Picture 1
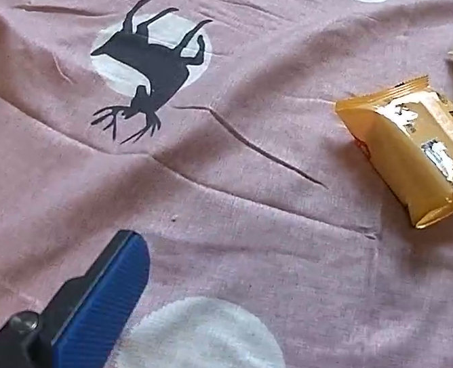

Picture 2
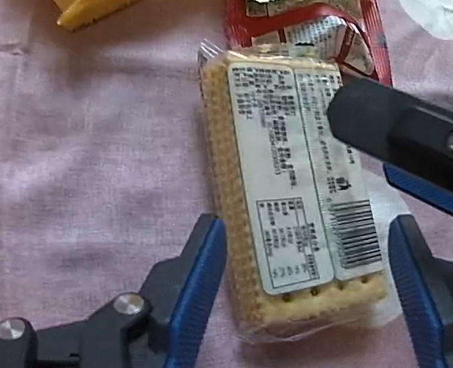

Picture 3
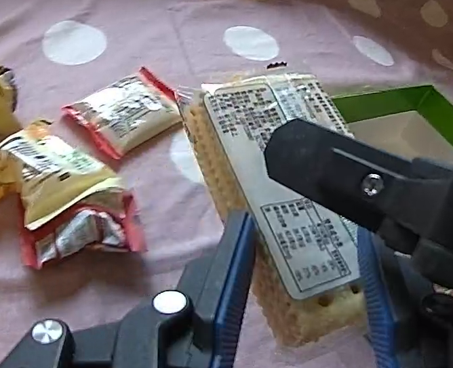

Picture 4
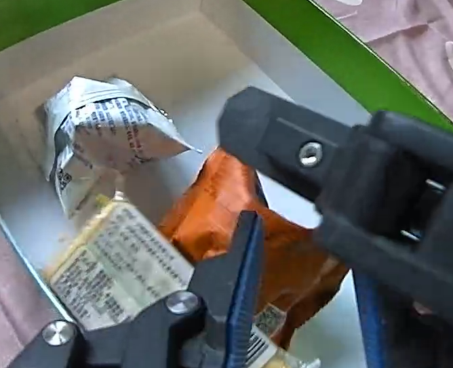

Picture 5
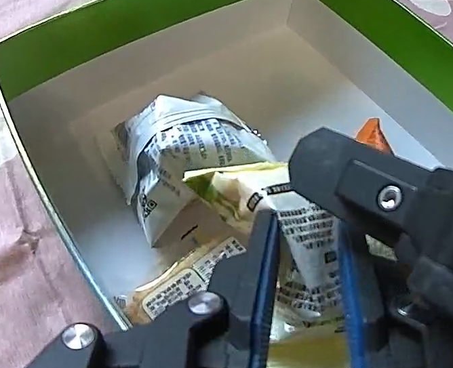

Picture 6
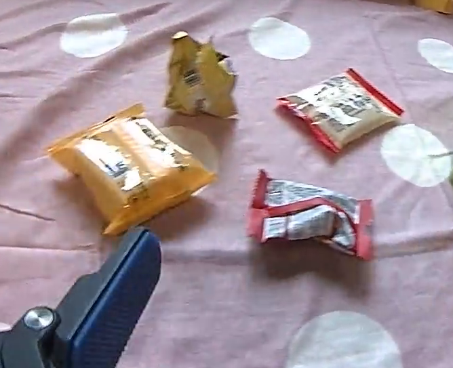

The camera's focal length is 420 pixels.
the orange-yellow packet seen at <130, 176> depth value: 10.0 inches
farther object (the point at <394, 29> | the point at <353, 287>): the point at <394, 29>
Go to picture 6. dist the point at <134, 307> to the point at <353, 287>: 7.1 inches
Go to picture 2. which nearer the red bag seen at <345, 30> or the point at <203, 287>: the point at <203, 287>
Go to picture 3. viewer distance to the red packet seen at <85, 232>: 9.3 inches
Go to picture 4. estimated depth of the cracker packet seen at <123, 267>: 6.1 inches
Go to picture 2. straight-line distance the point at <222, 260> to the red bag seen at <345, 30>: 4.7 inches
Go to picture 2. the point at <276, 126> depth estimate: 5.8 inches
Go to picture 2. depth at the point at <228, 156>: 5.7 inches
